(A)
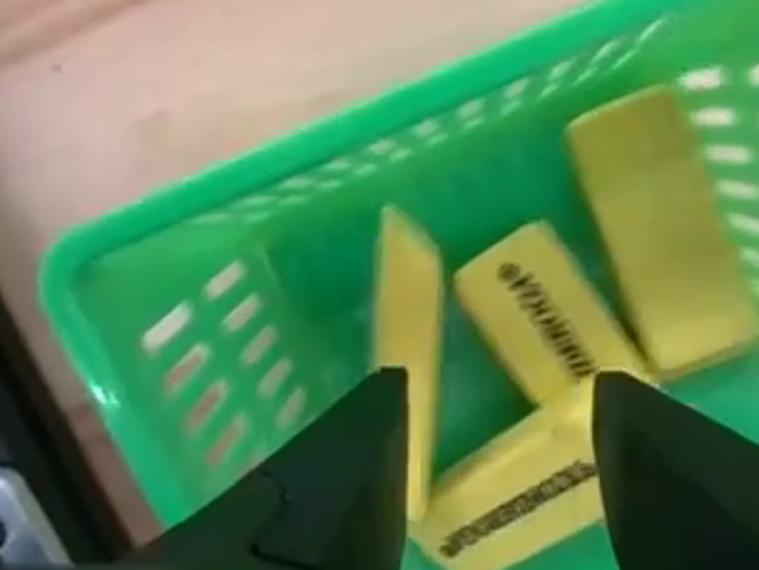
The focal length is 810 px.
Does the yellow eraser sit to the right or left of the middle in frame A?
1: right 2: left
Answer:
1: right
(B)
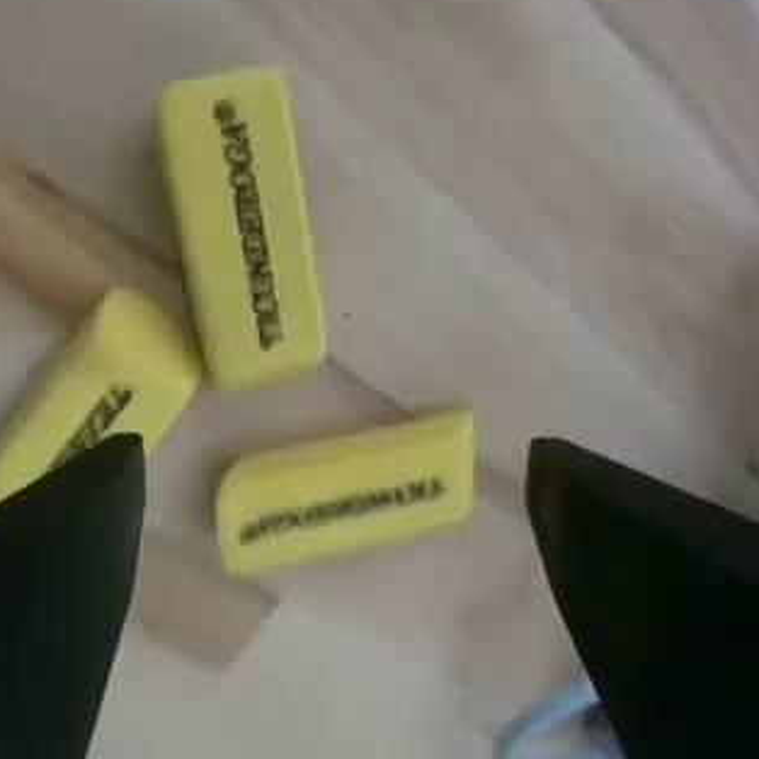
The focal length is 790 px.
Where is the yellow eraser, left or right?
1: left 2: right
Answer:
1: left
